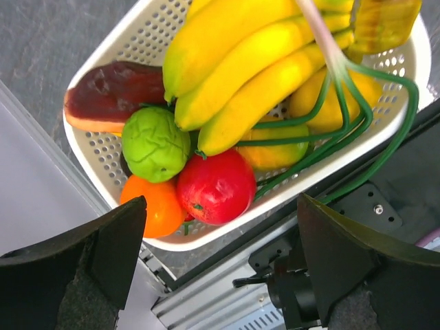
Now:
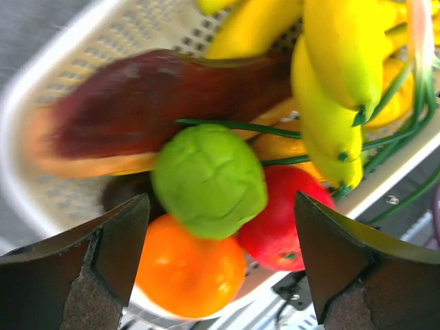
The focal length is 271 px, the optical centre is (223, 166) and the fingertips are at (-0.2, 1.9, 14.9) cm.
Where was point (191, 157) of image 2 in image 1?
[131, 124]
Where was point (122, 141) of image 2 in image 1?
[104, 112]
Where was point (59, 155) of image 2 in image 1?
[74, 115]
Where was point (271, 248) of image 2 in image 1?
[184, 197]
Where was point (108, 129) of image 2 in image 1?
[94, 104]
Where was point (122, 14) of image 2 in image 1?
[130, 40]
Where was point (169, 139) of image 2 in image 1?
[131, 114]
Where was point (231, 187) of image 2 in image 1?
[144, 144]
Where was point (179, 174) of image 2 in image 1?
[124, 133]
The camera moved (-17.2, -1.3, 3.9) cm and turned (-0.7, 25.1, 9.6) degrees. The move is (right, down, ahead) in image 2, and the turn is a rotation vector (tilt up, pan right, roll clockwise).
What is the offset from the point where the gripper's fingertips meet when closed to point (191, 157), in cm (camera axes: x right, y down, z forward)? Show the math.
In image 1: (131, 124)
Lens distortion: small
With the camera's turn undone = (131, 124) rotated by (0.7, -25.1, -9.6) degrees = (-46, 140)
Disparity in x = -46 - 191 = -237 px
Pixels from centre = -46 - 223 = -269 px
Depth = (focal length × move right - pixels from centre × move ahead) / disparity = (271 × (-17.2) - (-269) × 3.9) / (-237) = (-4661.2 - (-1049.1)) / (-237) = -3612.1 / (-237) = 15.2 cm
Right of the camera = (x - centre x) × depth / focal length = (191 - 223) × 15.2 / 271 = -1.8 cm
Down from the camera = (y - centre y) × depth / focal length = (157 - 166) × 15.2 / 271 = -0.5 cm
Offset = (right, down, depth) - fingertips = (-1.8, -0.5, 15.2) - (-0.2, 1.9, 14.9) = (-1.6, -2.4, 0.3) cm
Between the fingers? no
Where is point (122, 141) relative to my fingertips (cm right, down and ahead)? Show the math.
In image 1: (104, 112)
Lens distortion: small
With the camera's turn undone = (104, 112) rotated by (0.7, -25.1, -9.6) degrees = (-100, 128)
Disparity in x = -100 - 122 = -222 px
Pixels from centre = -100 - 223 = -323 px
Depth = (focal length × move right - pixels from centre × move ahead) / disparity = (271 × (-17.2) - (-323) × 3.9) / (-222) = (-4661.2 - (-1259.7)) / (-222) = -3401.5 / (-222) = 15.3 cm
Right of the camera = (x - centre x) × depth / focal length = (122 - 223) × 15.3 / 271 = -5.7 cm
Down from the camera = (y - centre y) × depth / focal length = (141 - 166) × 15.3 / 271 = -1.4 cm
Offset = (right, down, depth) - fingertips = (-5.7, -1.4, 15.3) - (-0.2, 1.9, 14.9) = (-5.5, -3.3, 0.4) cm
Between the fingers? no
